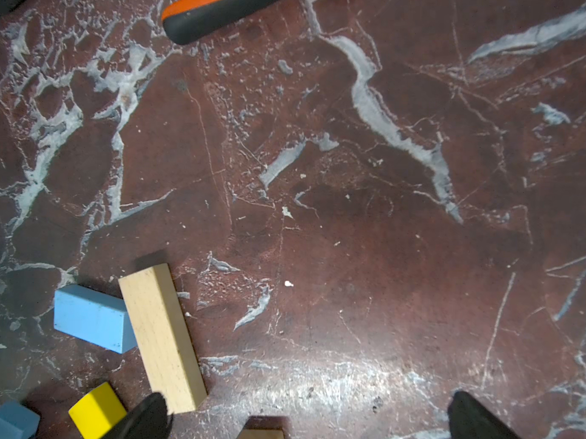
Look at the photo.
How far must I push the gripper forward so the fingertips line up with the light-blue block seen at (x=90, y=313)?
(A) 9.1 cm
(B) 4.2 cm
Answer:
A
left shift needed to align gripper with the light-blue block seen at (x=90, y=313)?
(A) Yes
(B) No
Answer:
A
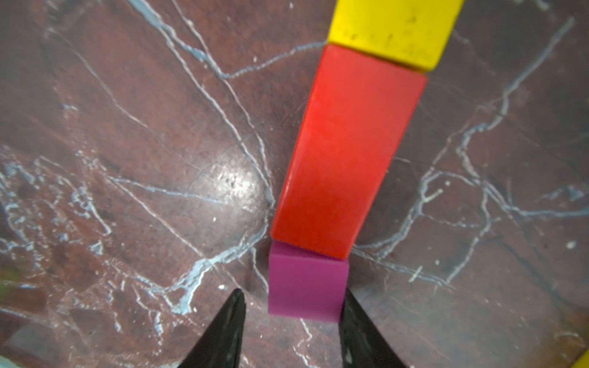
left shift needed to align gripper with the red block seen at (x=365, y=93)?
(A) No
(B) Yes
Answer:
A
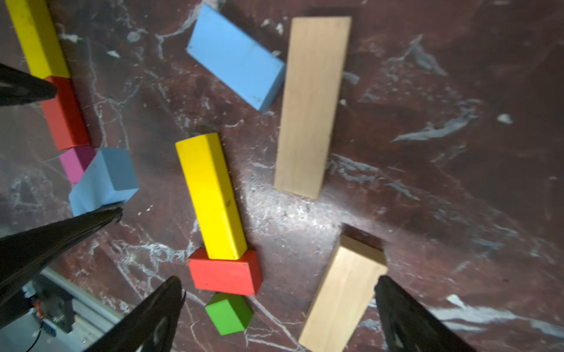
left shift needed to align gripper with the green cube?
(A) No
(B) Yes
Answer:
B
